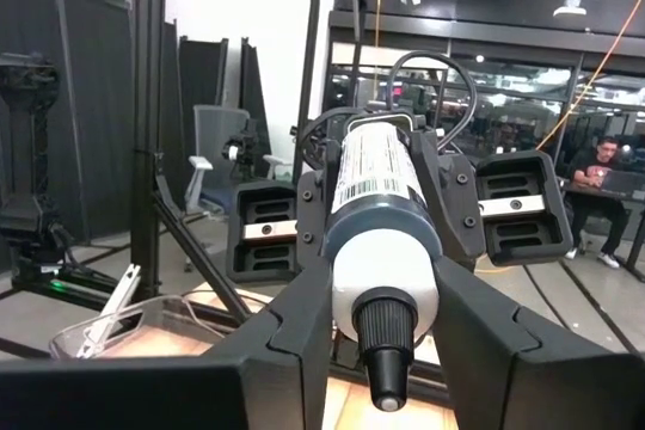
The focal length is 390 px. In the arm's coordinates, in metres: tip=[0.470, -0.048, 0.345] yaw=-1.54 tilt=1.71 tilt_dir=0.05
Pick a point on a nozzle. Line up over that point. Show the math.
Nozzle: at (387, 338)
Going straight down, the gripper lands at: (389, 277)
Offset right in the picture ~ -0.003 m
Offset up in the picture ~ -0.028 m
Picture right, in the arm's axes = (cos(yaw), sin(yaw)) = (cos(-1.54), sin(-1.54)) = (0.031, -1.000)
Picture up, in the arm's axes = (-sin(yaw), cos(yaw)) = (1.000, 0.031)
Move = offset right * picture right + offset up * picture up = -0.003 * (0.031, -1.000) + (-0.028) * (1.000, 0.031) = (-0.028, 0.002) m
Goal = tip + move = (0.470, -0.048) + (-0.028, 0.002) = (0.442, -0.046) m
Distance to move = sqrt((-0.028)**2 + 0.002**2) = 0.028 m
Lined up before the move (within 0.02 m)? 0.028 >= 0.02, so no
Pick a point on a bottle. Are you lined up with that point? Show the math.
Bottle: at (378, 203)
Going straight down, the gripper lands at: (389, 277)
Offset right in the picture ~ -0.006 m
Offset up in the picture ~ -0.002 m
Picture right, in the arm's axes = (cos(yaw), sin(yaw)) = (cos(-1.54), sin(-1.54)) = (0.031, -1.000)
Picture up, in the arm's axes = (-sin(yaw), cos(yaw)) = (1.000, 0.031)
Move = offset right * picture right + offset up * picture up = -0.006 * (0.031, -1.000) + (-0.002) * (1.000, 0.031) = (-0.002, 0.006) m
Goal = tip + move = (0.470, -0.048) + (-0.002, 0.006) = (0.468, -0.042) m
Distance to move = sqrt((-0.002)**2 + 0.006**2) = 0.006 m
Lined up (within 0.02 m)? 0.006 < 0.02, so yes
